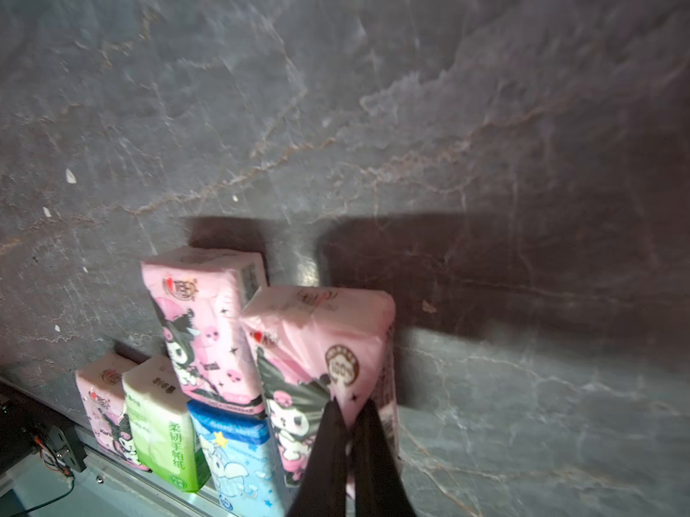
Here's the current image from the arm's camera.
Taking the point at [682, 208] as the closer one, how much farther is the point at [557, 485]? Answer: 4.3cm
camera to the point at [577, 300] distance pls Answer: 9.2cm
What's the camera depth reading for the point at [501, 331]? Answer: 10.5cm
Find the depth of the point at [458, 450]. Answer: 13.1cm
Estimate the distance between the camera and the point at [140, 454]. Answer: 20.4cm
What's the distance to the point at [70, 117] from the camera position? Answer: 16.0cm
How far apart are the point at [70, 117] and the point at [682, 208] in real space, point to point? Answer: 26.2cm
